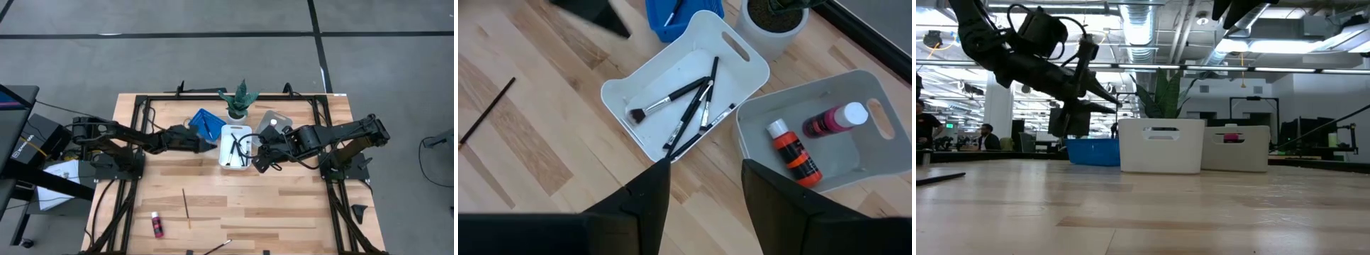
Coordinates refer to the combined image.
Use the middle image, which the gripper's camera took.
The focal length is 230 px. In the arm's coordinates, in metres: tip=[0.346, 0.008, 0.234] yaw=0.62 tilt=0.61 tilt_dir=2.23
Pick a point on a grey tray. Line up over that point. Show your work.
Grey tray: at (876, 166)
Spot straight below the gripper: (697, 181)
Gap right in the picture ~ 0.247 m
Gap up in the picture ~ 0.018 m
Picture right, in the arm's axes = (cos(yaw), sin(yaw)) = (cos(0.62), sin(0.62)) = (0.814, 0.581)
Picture up, in the arm's axes = (-sin(yaw), cos(yaw)) = (-0.581, 0.814)
Move = gap right * picture right + gap up * picture up = 0.247 * (0.814, 0.581) + 0.018 * (-0.581, 0.814) = (0.191, 0.158) m
New position = tip + move = (0.346, 0.008) + (0.191, 0.158) = (0.537, 0.166) m
Distance to move = sqrt(0.191**2 + 0.158**2) = 0.248 m
Lined up already (within 0.02 m)? 0.248 >= 0.02, so no
